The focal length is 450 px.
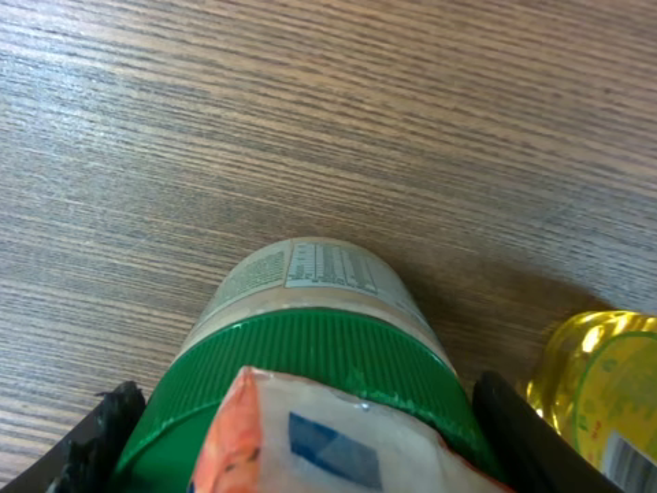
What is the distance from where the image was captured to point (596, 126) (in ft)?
0.525

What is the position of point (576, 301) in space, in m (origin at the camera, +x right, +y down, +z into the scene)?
(0.094, 0.021, 0.167)

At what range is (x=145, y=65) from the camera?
15.2cm

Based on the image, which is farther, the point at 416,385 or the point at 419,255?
the point at 419,255

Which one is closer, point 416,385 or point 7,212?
point 416,385

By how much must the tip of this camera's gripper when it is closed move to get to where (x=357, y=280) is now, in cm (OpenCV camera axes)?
(0.9, -2.6, 0.9)

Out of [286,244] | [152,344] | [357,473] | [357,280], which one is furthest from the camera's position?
[152,344]

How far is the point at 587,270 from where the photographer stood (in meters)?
0.166

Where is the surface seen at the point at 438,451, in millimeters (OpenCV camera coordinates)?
(16, 29, 63)

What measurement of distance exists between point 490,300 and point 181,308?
11.5 cm

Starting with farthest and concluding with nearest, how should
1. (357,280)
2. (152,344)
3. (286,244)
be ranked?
(152,344) → (286,244) → (357,280)

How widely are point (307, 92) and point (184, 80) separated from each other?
0.141 ft

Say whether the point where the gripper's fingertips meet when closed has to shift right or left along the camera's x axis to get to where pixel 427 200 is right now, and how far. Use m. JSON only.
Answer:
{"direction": "right", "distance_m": 0.038}

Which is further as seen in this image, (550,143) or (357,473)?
(550,143)

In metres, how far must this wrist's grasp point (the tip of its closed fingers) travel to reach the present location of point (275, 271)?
0.031

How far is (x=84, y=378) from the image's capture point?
16.5 cm

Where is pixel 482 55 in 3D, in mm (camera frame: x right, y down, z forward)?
(54, -67, 156)

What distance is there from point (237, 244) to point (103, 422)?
0.316ft

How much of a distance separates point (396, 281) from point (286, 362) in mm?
75

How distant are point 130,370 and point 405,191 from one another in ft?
0.399

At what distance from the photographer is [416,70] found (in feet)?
0.510

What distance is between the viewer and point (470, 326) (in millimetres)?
167

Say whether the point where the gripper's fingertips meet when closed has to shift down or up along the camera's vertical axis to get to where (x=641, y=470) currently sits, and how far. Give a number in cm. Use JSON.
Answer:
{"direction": "down", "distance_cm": 2.4}

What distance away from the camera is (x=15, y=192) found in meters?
0.156

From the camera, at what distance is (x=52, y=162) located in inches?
6.09

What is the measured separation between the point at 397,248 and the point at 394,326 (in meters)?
0.081

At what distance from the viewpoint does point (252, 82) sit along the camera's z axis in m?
0.154
